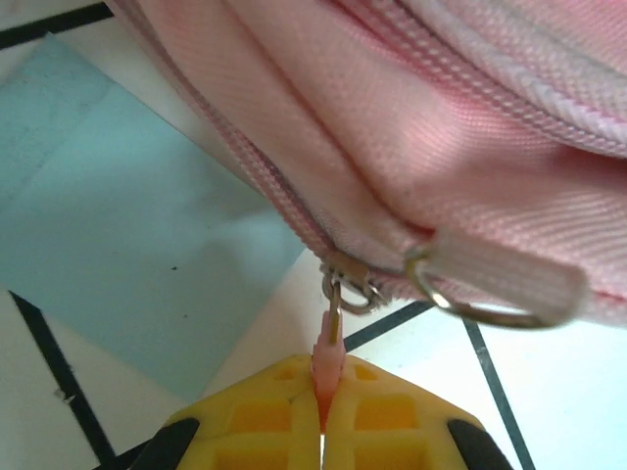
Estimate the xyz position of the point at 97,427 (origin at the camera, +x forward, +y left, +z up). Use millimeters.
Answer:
(90, 51, -45)

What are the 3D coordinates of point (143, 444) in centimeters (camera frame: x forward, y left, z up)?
(9.3, 4.1, -5.0)

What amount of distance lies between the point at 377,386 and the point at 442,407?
13 millimetres

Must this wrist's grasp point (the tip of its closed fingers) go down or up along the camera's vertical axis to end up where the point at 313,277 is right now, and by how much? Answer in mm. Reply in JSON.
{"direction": "up", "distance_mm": 24}

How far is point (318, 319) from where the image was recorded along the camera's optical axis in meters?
0.101

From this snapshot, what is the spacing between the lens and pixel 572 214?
6.9cm

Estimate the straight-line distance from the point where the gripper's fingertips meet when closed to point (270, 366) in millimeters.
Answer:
15

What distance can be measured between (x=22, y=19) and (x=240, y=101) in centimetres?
5.9

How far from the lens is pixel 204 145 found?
3.71 inches

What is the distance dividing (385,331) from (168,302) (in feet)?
0.187

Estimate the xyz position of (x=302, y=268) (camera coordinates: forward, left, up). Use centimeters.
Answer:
(10.0, 0.2, -0.8)

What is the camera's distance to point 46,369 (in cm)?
8.8

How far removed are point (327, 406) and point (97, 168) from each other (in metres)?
0.073

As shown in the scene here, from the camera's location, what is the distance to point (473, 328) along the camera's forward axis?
0.364ft

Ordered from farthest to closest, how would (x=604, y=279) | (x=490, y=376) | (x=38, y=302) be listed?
(x=490, y=376)
(x=38, y=302)
(x=604, y=279)

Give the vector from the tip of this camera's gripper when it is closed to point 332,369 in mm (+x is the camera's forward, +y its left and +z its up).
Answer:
(-11, -3, 6)

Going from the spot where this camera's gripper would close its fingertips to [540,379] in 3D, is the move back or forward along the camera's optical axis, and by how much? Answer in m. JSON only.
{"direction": "forward", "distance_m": 0.022}

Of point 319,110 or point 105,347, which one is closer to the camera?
point 319,110

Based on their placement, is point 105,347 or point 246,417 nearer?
point 246,417

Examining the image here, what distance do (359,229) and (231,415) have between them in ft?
0.131

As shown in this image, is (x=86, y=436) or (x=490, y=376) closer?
(x=86, y=436)

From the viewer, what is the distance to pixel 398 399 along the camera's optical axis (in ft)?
0.233

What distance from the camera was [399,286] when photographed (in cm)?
7.5

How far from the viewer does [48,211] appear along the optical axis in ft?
0.285

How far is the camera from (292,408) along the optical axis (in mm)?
68

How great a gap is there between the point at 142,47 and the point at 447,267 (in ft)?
0.269

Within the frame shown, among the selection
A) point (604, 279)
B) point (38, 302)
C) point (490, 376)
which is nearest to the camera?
point (604, 279)
